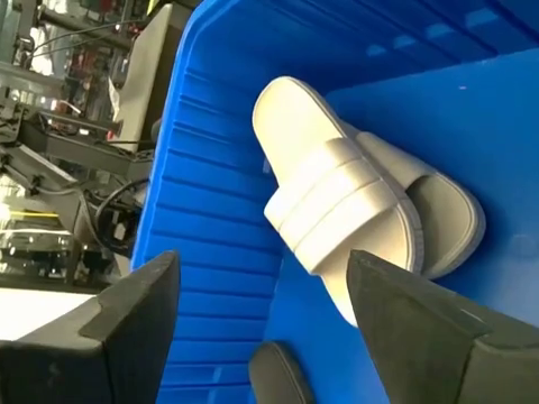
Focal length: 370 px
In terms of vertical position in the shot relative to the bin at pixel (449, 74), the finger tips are further down.
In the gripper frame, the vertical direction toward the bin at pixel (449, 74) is up.
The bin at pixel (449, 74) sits 32.2cm from the gripper's fingertips.
